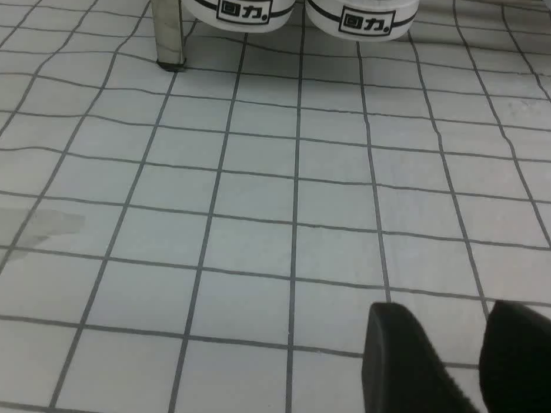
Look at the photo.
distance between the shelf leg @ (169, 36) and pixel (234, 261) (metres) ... 0.194
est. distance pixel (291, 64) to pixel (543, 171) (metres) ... 0.196
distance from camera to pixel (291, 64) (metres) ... 0.425
